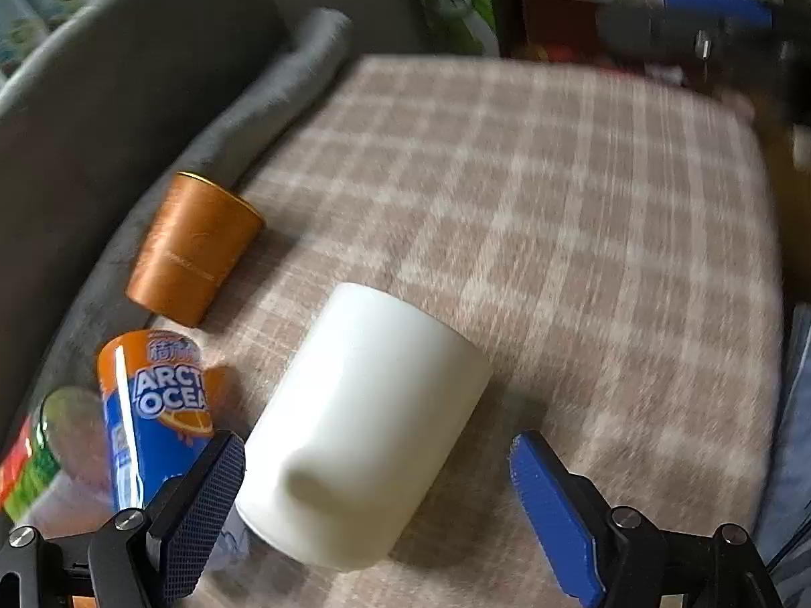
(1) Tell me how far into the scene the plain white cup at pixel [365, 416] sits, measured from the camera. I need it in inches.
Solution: Roughly 5.1 inches.
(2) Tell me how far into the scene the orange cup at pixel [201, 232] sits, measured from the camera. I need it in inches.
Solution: Roughly 8.8 inches.
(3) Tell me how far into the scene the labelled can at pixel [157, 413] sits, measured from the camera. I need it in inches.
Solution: Roughly 6.9 inches.
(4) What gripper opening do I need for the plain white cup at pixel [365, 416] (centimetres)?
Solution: It measures about 6.6 centimetres.
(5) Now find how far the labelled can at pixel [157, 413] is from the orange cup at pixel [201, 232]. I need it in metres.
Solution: Close to 0.108 metres.
